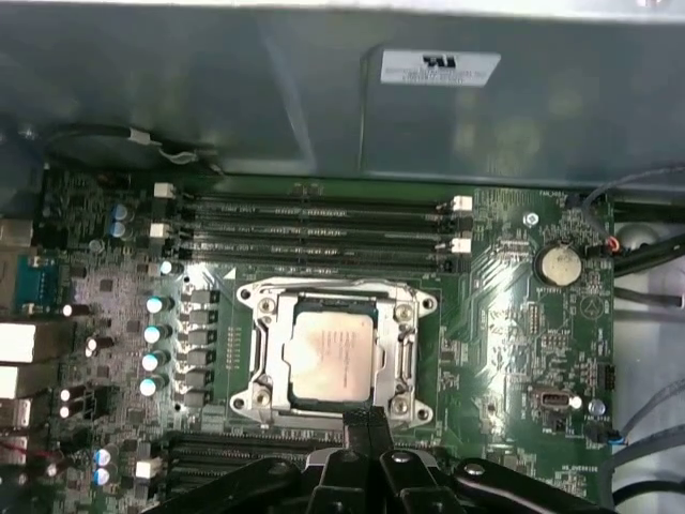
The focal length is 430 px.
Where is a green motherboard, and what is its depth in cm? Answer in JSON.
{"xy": [514, 333], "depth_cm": 21.7}
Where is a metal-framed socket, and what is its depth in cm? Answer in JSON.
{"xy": [255, 354], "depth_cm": 21.3}
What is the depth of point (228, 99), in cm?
14.4
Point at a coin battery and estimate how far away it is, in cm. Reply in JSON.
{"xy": [557, 265], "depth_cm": 21.3}
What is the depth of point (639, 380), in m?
0.227
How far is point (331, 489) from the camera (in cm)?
9.0
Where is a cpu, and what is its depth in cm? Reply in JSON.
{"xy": [334, 354], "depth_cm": 21.0}
